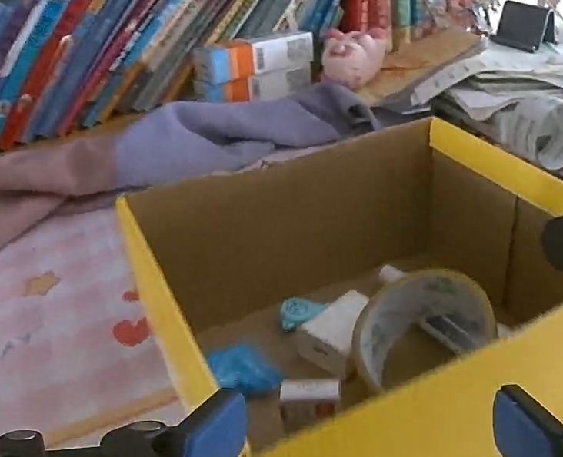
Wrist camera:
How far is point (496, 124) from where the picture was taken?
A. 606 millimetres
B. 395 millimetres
A
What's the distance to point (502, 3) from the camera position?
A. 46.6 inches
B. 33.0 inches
B
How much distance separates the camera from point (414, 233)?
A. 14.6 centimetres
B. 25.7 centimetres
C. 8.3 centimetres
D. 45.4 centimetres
D
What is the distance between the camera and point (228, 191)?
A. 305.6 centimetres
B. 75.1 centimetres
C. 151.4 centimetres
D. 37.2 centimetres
D
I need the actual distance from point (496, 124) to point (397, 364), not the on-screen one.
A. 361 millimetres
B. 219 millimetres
A
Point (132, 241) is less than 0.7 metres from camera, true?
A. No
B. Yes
B
